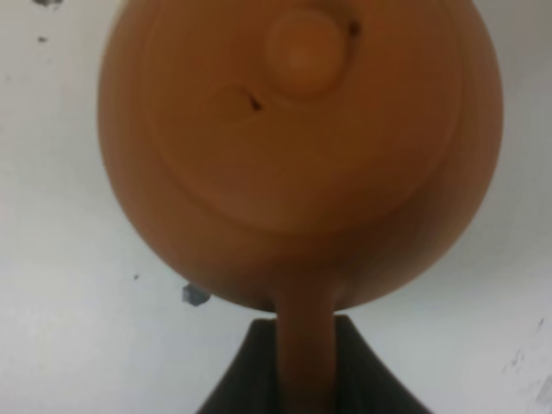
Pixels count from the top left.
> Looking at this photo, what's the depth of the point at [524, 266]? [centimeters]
approximately 17.1 cm
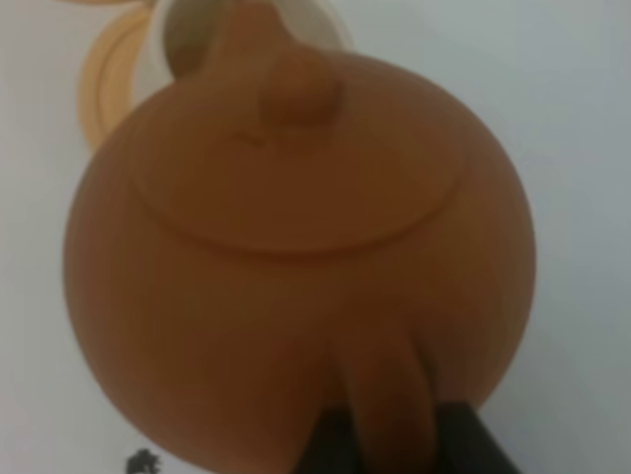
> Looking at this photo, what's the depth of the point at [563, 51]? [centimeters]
approximately 31.4 cm
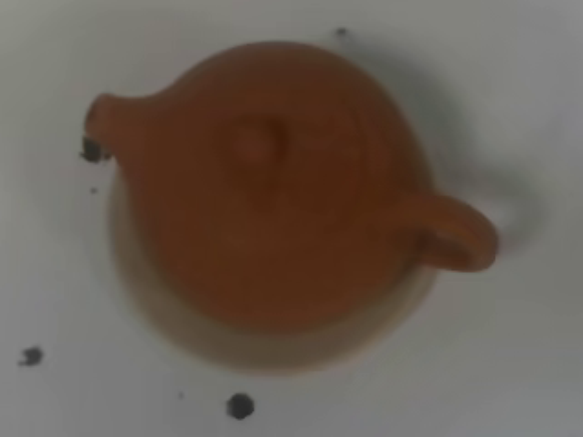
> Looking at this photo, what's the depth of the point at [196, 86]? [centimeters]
approximately 32.0 cm
